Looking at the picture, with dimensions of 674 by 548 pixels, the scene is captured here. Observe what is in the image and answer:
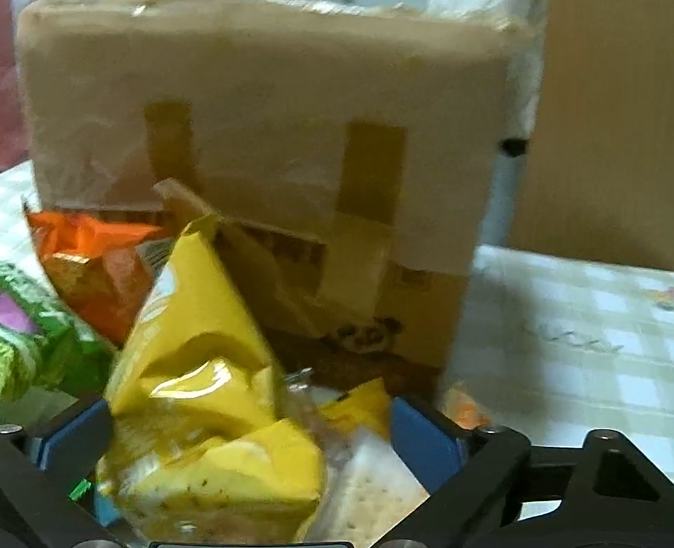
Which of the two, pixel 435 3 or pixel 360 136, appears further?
pixel 435 3

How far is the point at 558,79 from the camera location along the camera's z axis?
0.578 metres

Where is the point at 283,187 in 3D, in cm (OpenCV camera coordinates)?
(-2.7, -4.5, 26.5)

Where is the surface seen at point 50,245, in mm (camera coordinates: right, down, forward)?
(-151, -16, 245)

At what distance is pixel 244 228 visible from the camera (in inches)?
11.18

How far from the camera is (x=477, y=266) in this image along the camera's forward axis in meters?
0.487

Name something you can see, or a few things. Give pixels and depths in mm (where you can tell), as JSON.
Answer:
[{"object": "yellow bag", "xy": [199, 348], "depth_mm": 134}, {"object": "counter", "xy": [616, 348], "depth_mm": 387}, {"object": "clear cracker packet", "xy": [366, 481]}]

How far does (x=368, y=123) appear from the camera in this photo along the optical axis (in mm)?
239

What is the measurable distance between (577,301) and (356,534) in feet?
1.091

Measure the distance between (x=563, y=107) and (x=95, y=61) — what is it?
0.548 metres

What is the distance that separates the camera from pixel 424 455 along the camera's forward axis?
113 mm

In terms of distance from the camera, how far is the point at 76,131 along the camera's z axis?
280mm

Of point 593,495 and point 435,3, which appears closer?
point 593,495

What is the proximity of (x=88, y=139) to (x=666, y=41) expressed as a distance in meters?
0.597

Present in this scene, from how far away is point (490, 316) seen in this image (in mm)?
416

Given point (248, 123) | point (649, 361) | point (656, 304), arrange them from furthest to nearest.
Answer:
point (656, 304) → point (649, 361) → point (248, 123)

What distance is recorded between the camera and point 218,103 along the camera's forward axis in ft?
0.820

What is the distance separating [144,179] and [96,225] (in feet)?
0.142
